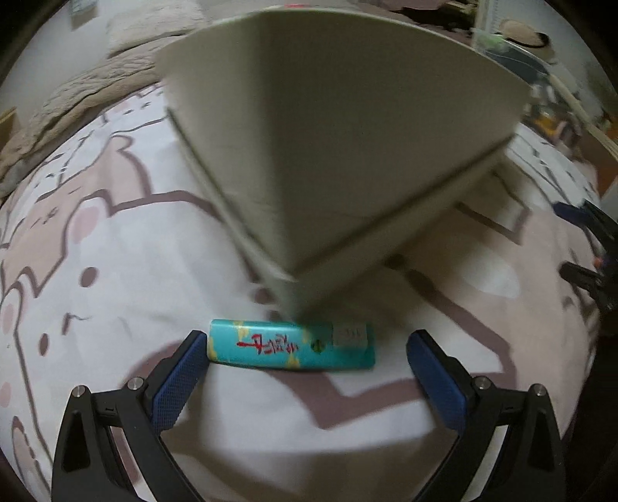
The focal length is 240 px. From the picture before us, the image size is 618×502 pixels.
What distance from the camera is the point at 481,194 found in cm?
16.3

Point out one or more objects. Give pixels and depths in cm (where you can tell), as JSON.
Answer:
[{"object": "bear-print bedspread", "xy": [97, 251]}, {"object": "beige shoe box", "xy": [340, 128], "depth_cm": 4.1}]

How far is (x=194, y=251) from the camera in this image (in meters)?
0.139

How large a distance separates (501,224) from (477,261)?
0.059 meters

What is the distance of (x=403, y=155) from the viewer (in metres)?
0.062

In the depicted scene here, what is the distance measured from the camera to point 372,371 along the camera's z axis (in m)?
0.099

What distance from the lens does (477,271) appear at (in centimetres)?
12.4

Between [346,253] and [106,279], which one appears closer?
[346,253]

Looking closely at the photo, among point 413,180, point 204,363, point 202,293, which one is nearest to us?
point 413,180

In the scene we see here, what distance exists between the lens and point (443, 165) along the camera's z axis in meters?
0.085

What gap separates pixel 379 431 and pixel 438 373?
0.124 ft

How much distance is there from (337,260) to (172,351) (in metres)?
0.096

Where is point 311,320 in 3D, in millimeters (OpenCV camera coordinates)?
(2, 27, 112)

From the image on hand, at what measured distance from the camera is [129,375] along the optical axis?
0.094 metres

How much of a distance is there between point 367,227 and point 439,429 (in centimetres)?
10.0

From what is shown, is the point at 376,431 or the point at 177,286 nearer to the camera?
the point at 376,431

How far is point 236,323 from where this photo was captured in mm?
107

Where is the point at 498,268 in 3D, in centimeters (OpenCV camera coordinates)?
(13.2, 0.3, 12.4)
